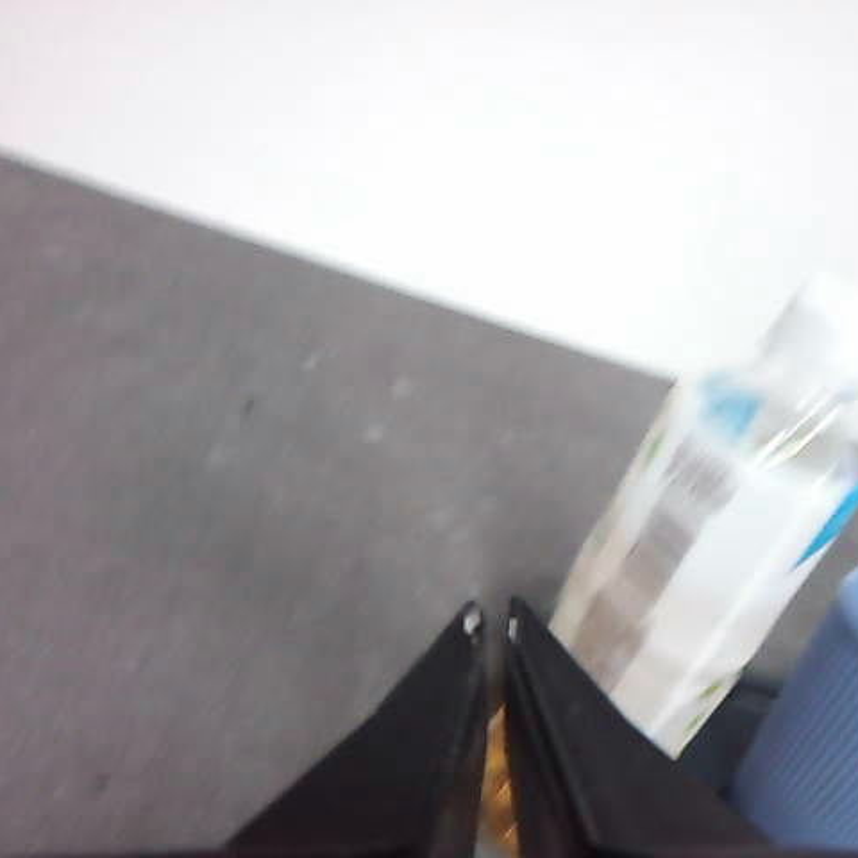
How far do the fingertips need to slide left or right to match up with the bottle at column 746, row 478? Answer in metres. Measured sideways from the fingers, the position of the bottle at column 746, row 478 is 0.067 m right.
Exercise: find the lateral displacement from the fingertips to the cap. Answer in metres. The lateral move that lines the hand up with the cap is 0.091 m right.
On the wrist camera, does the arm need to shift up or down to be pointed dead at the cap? For the fingers to point right at the cap, the wrist-cam view says move up.
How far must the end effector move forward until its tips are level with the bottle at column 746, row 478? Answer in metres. The remaining forward travel before the fingers are even with the bottle at column 746, row 478 is 0.099 m.
